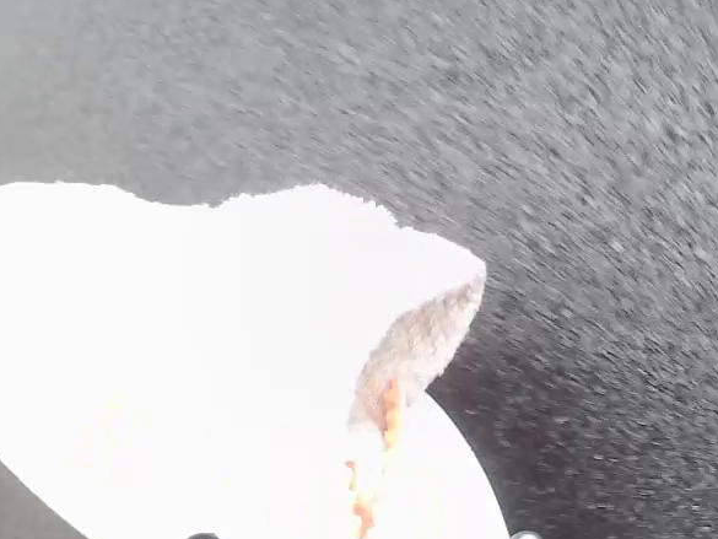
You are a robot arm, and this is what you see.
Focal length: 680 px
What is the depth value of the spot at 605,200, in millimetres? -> Estimated at 145 millimetres.
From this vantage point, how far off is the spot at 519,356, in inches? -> 6.0 inches, roughly.
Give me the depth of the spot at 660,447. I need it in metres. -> The camera is 0.130 metres from the spot at 660,447.
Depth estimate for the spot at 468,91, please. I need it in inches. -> The depth is 6.7 inches.
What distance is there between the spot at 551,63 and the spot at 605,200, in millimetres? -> That's roughly 38 millimetres.
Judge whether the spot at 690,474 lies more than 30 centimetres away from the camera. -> no
